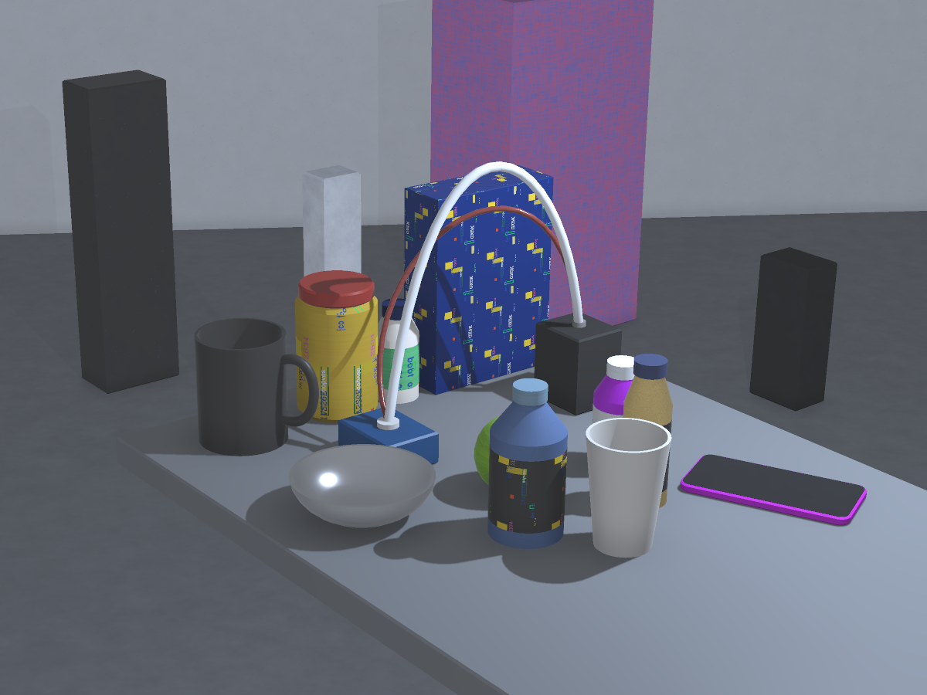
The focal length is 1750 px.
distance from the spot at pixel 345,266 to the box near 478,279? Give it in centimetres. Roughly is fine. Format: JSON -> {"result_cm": 149}
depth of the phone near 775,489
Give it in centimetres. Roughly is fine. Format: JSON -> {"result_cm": 160}
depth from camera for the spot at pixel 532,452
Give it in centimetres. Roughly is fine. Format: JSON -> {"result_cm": 147}
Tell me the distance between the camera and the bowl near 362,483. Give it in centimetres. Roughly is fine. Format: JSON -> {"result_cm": 160}
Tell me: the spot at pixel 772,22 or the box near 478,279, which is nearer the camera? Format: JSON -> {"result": "box near 478,279"}
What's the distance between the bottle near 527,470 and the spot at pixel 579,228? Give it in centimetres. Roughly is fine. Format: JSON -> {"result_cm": 284}
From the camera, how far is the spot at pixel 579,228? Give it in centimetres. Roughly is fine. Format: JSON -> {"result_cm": 428}
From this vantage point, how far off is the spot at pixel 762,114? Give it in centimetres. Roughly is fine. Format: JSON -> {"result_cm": 529}
